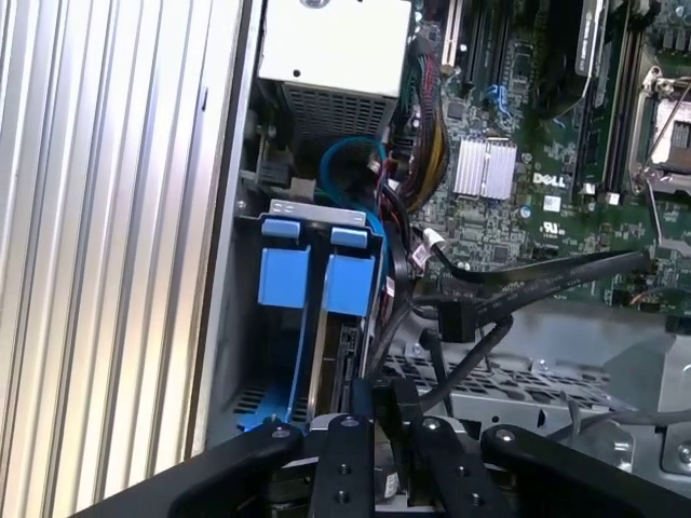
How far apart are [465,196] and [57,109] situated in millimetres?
333

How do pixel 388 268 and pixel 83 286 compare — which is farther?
pixel 83 286

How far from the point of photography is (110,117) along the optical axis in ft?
1.126

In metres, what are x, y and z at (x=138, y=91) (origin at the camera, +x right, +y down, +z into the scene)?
(-0.169, -0.141, 0.345)

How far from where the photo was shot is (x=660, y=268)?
1.113ft

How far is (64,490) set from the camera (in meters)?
0.348

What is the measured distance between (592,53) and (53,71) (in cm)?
39.6

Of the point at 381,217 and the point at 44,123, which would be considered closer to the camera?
the point at 381,217

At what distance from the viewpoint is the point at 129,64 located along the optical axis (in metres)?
0.344

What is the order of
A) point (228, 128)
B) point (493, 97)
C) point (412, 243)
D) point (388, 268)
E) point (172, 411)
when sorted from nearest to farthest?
1. point (228, 128)
2. point (388, 268)
3. point (412, 243)
4. point (493, 97)
5. point (172, 411)

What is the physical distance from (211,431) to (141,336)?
0.184 metres

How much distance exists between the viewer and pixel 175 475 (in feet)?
0.299

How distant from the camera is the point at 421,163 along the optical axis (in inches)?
10.34

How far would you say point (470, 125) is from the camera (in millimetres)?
331

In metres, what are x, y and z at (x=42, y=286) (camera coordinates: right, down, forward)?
(-0.245, 0.018, 0.341)

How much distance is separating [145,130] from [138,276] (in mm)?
120

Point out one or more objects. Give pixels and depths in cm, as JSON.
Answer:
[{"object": "drive cage", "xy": [314, 210], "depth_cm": 19.5}]

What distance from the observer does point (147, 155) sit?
346 mm
